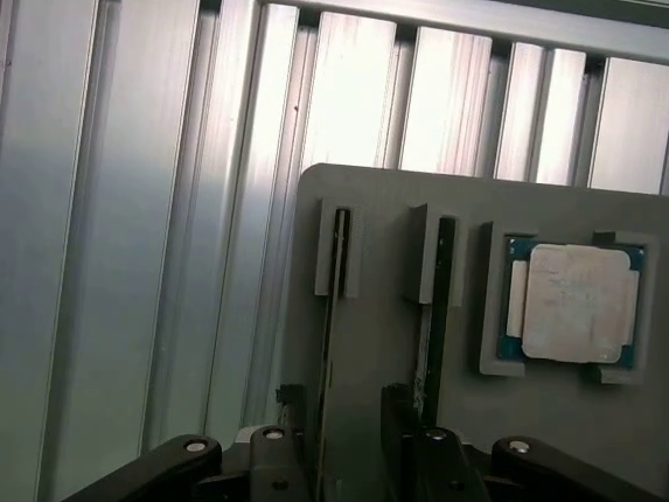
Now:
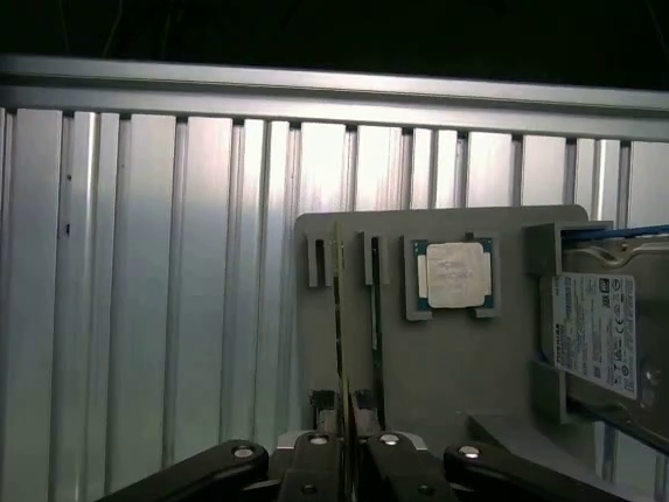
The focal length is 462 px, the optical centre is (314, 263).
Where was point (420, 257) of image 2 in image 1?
[518, 264]
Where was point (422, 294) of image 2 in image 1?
[511, 331]
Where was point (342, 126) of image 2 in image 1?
[391, 26]
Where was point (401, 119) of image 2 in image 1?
[493, 24]
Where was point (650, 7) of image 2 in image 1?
out of view
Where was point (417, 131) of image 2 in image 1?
[518, 47]
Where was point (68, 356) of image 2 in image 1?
out of view
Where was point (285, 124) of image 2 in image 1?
[293, 11]
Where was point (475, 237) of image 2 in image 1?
[618, 241]
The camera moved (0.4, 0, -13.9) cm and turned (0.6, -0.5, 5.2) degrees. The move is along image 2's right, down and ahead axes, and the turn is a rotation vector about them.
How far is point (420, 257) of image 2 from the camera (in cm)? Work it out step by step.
Match in image 1: (518, 264)
Lens distortion: small
With the camera's turn undone = (518, 264) rotated by (-0.6, 0.5, -5.2) degrees = (522, 250)
Parallax in x = 522 - 420 = 102 px
Pixels from centre = 522 - 314 = 208 px
Depth = (focal length × move right - pixels from centre × move ahead) / parallax = (462 × 0.4 - 208 × (-13.9)) / 102 = (184.8 - (-2891.2)) / 102 = 3076 / 102 = 30.2 cm
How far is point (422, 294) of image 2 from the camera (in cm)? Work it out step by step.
Match in image 1: (511, 331)
Lens distortion: small
With the camera's turn undone = (511, 331) rotated by (-0.6, 0.5, -5.2) degrees = (522, 318)
Parallax in x = 522 - 422 = 100 px
Pixels from centre = 522 - 314 = 208 px
Depth = (focal length × move right - pixels from centre × move ahead) / parallax = (462 × 0.4 - 208 × (-13.9)) / 100 = (184.8 - (-2891.2)) / 100 = 3076 / 100 = 30.8 cm
